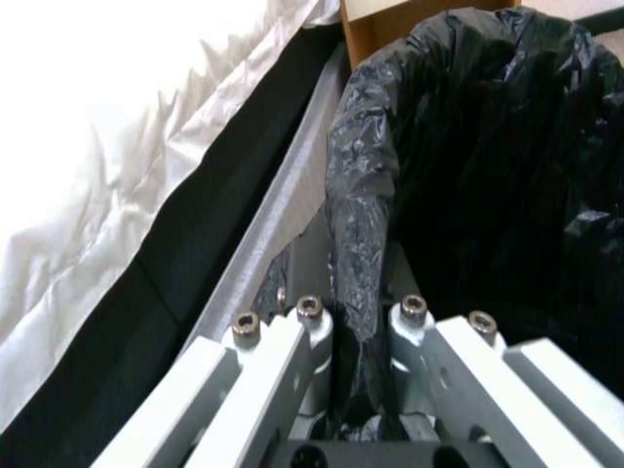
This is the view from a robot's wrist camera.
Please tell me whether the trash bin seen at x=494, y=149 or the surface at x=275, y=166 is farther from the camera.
the surface at x=275, y=166
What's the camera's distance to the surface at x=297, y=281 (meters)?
0.10 meters
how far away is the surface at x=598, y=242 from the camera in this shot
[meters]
0.17 meters
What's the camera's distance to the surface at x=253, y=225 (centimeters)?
54 centimeters
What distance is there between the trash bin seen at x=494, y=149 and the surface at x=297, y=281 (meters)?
0.13 meters
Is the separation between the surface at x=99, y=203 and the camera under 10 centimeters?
no
